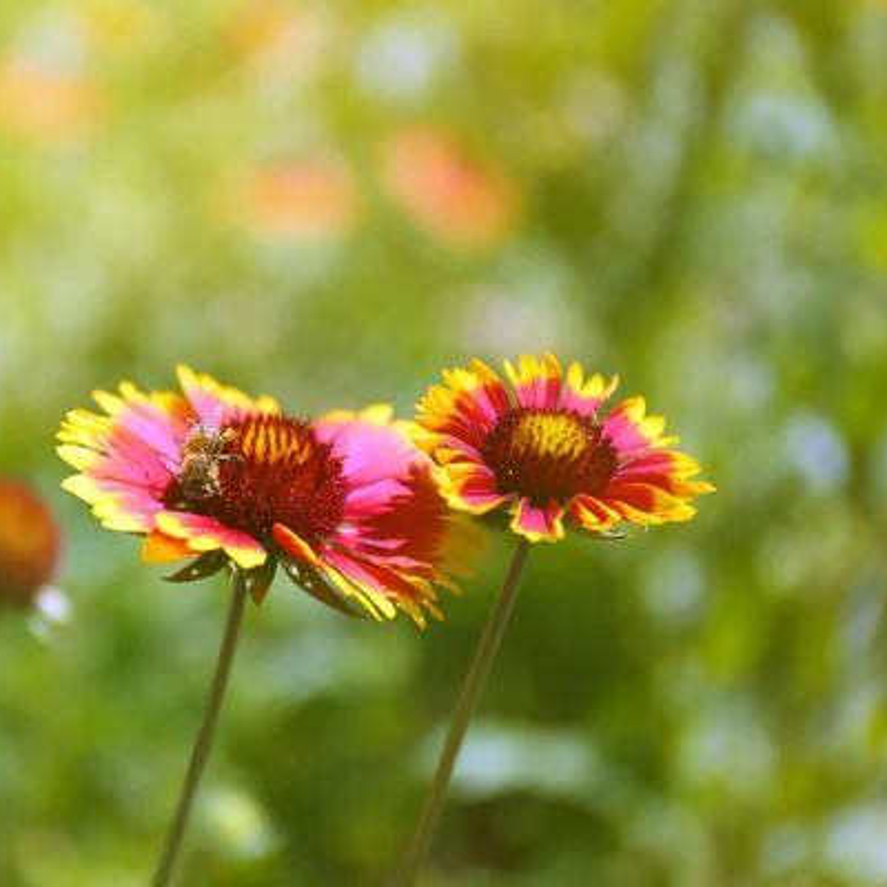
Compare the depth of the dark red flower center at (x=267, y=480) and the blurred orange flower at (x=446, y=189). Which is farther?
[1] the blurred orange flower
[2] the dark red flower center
1
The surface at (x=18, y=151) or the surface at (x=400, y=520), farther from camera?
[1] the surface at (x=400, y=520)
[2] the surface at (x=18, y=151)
2
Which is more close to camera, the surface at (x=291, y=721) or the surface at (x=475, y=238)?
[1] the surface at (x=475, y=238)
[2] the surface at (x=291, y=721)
2
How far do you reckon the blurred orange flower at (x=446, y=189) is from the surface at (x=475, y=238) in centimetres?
2cm
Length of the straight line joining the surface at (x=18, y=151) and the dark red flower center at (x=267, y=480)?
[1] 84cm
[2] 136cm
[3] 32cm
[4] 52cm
4
